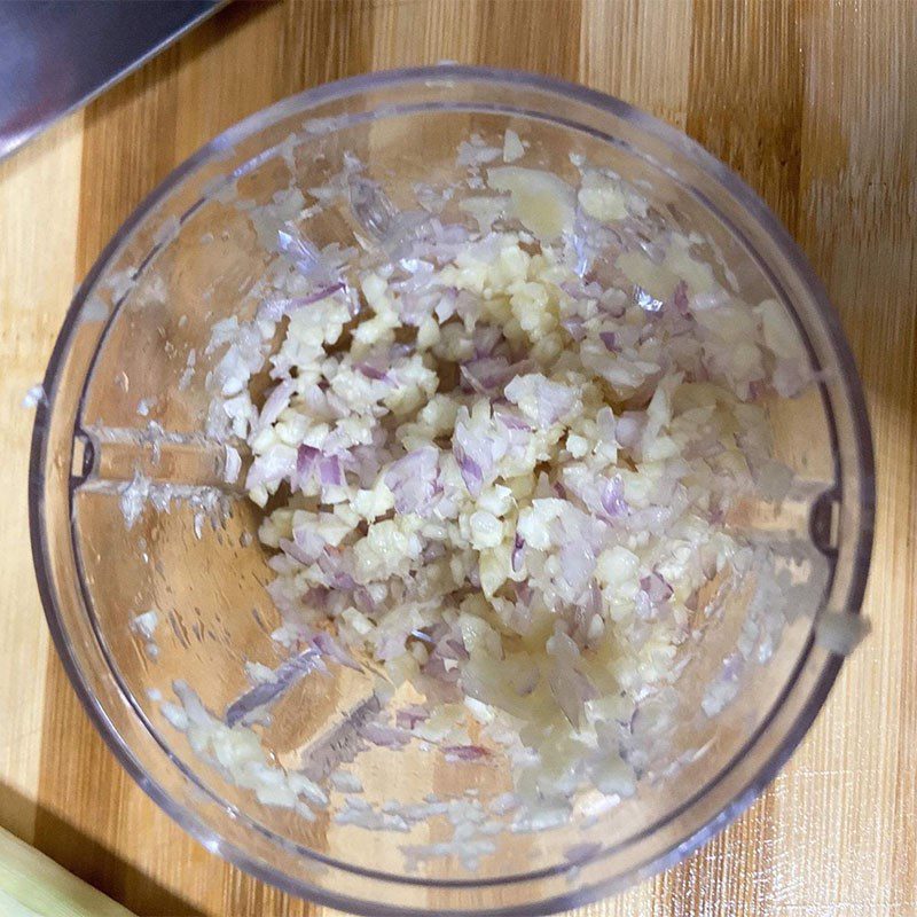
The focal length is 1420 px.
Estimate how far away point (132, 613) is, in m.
0.188
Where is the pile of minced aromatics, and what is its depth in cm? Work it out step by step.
Location: (504, 459)
Opposite edges: (468, 147), (555, 793)
Size in pixels = sqrt((555 - 468)^2 + (793 - 147)^2) = 652 px
Actual size: about 8.8 cm
Distance = focal length * actual size / size in pixels = 1420 * 8.8 / 652 = 19.2 cm
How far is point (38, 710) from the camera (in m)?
0.206
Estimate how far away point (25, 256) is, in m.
0.207
